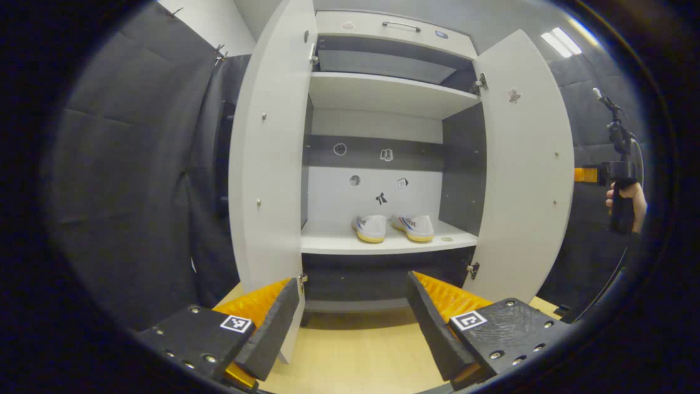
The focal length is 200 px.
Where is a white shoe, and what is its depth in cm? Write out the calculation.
Location: (368, 224)
Edges: (353, 229), (385, 229)
Apparent span = 385 - 353 = 32 px
Physical span ~ 8.9 cm
Distance = focal length * physical span / apparent span = 200 * 8.9 / 32 = 55.6 cm
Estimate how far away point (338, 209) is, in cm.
73.6
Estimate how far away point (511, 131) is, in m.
0.37
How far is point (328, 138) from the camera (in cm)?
72.9
